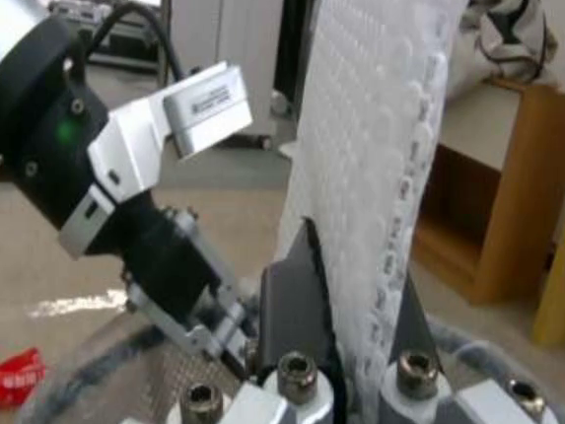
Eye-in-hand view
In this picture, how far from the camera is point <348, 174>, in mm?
105 mm
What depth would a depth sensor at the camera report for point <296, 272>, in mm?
117 mm
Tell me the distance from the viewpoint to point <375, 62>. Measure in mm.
95 mm
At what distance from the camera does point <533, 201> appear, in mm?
1304 mm
